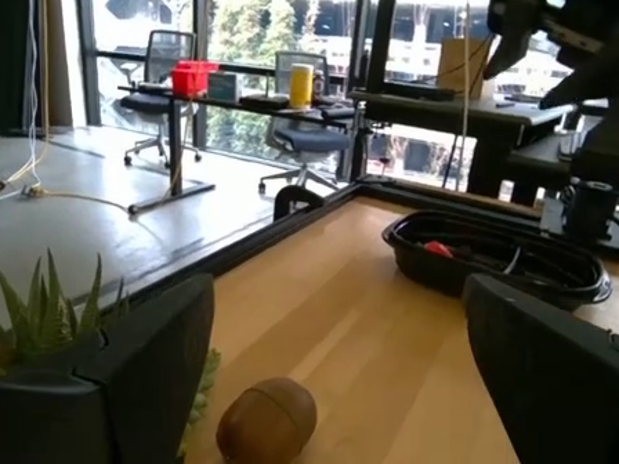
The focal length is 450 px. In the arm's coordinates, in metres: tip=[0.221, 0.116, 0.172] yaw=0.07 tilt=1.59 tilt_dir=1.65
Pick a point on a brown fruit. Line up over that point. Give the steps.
Brown fruit: at (267, 420)
Spot straight below the gripper: below the picture
Error right in the picture ≈ -0.014 m
Error up in the picture ≈ 0.108 m
Picture right, in the arm's axes = (cos(yaw), sin(yaw)) = (cos(0.07), sin(0.07)) = (0.998, 0.070)
Picture up, in the arm's axes = (-sin(yaw), cos(yaw)) = (-0.070, 0.998)
Move = error right × picture right + error up × picture up = -0.014 × (0.998, 0.070) + 0.108 × (-0.070, 0.998) = (-0.022, 0.107) m
Goal = tip + move = (0.221, 0.116) + (-0.022, 0.107) = (0.199, 0.223) m
Distance to move = √((-0.022)² + 0.107²) = 0.109 m
Already lined up (within 0.02 m)? 0.109 ≥ 0.02, so no
